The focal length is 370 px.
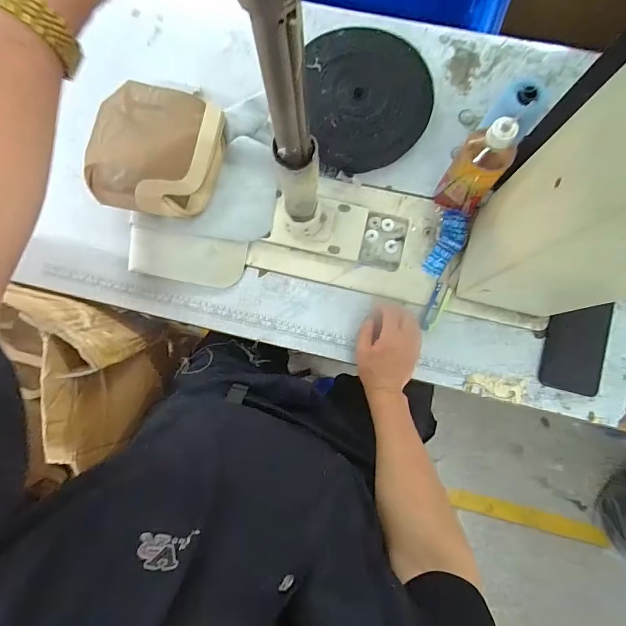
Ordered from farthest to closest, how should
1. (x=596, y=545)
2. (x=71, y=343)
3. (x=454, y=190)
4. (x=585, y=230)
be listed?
(x=596, y=545) > (x=454, y=190) > (x=71, y=343) > (x=585, y=230)

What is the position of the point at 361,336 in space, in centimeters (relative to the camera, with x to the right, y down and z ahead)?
(7.4, 3.6, 57.7)

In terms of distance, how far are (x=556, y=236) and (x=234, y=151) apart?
0.487 m

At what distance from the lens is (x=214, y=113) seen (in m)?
0.599

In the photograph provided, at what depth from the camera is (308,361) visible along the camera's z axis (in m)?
1.350

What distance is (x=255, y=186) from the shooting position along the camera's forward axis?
0.612 metres

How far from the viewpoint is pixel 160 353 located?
0.707 metres

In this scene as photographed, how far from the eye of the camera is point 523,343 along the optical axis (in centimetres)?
58.7

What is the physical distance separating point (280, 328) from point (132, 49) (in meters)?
0.559

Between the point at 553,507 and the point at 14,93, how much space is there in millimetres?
1567

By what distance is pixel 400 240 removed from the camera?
61.4 centimetres

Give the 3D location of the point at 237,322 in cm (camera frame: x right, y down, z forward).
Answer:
(-12.3, 1.5, 61.5)

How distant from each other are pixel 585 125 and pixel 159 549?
1.518 ft

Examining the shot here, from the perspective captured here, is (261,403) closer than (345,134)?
Yes

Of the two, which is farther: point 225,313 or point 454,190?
point 225,313

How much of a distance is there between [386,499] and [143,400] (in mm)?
419

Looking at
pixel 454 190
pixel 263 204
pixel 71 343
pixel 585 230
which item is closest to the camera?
pixel 585 230

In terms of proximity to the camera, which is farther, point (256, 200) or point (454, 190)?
point (256, 200)

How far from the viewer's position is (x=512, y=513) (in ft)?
3.994

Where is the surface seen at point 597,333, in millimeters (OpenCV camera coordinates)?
(433, 31, 570)

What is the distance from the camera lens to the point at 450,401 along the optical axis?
1.275 metres

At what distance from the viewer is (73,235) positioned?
64.2 centimetres

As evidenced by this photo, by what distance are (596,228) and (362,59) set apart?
50.4cm
